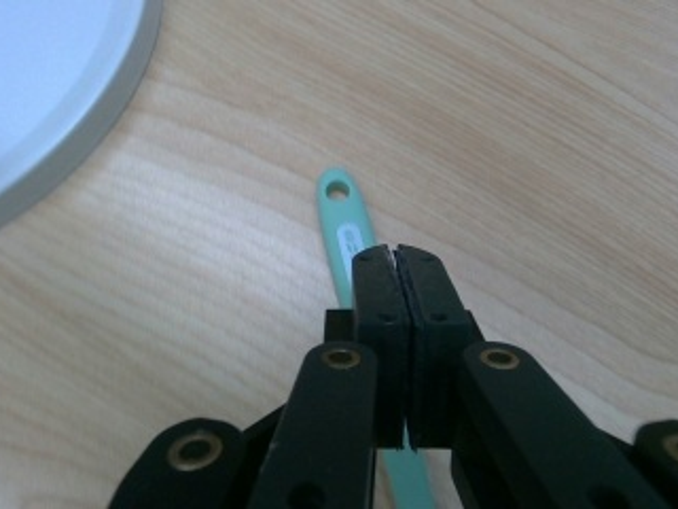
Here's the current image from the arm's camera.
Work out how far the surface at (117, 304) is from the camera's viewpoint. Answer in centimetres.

14.1 centimetres

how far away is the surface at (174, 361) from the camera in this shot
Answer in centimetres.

13.6 centimetres

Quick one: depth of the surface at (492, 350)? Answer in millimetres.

73 millimetres

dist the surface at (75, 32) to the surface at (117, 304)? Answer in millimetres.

98 millimetres

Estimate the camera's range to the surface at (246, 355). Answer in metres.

0.136 metres

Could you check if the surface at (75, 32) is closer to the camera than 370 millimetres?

yes

